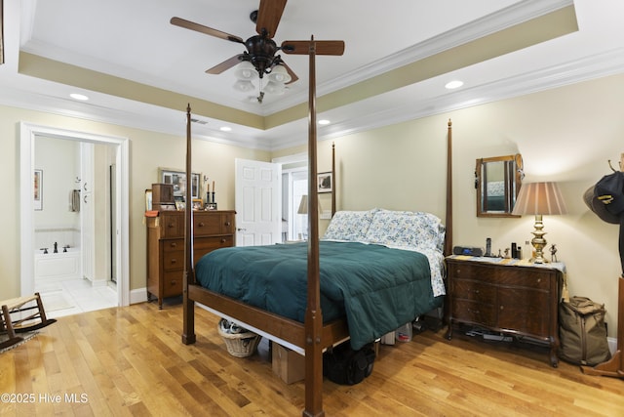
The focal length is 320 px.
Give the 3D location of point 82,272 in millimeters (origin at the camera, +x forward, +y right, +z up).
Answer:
(5691, -4066, -1140)

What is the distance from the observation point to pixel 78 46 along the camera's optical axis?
3020mm

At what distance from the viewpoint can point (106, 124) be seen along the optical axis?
4.02 meters

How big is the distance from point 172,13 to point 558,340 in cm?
397

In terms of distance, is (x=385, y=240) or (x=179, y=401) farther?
(x=385, y=240)

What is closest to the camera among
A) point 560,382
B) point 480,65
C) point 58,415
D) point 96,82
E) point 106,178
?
point 58,415

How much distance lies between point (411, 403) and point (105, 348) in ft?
8.37

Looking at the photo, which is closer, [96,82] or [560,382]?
[560,382]

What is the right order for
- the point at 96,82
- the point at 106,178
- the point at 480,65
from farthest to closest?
the point at 106,178
the point at 96,82
the point at 480,65

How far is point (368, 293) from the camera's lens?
2.19m

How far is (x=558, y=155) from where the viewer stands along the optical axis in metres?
2.86

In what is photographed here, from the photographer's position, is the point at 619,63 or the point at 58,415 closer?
the point at 58,415

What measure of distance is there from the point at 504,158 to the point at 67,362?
420cm

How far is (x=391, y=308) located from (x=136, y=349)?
7.19 ft

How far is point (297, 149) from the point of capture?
534 cm

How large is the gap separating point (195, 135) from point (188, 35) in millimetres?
2147

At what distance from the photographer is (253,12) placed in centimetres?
252

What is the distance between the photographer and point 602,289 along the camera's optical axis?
266 centimetres

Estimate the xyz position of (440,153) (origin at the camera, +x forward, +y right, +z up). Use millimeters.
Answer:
(3633, 1449, 617)

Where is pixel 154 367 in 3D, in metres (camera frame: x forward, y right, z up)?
(2.46, -1.20, -1.21)

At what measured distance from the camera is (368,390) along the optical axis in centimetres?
217

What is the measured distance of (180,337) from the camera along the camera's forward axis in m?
3.04

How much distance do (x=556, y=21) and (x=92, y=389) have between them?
4158 millimetres
